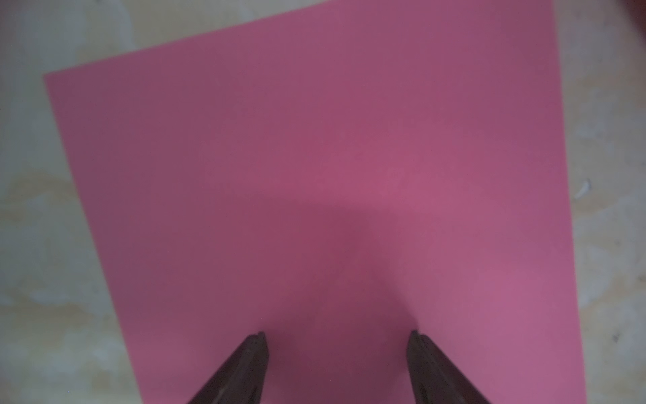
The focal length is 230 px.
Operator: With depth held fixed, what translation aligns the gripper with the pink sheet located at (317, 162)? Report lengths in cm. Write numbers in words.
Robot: Left: zero centimetres, then up: six centimetres.
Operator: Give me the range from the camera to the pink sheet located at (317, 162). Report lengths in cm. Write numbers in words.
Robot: Nine centimetres.
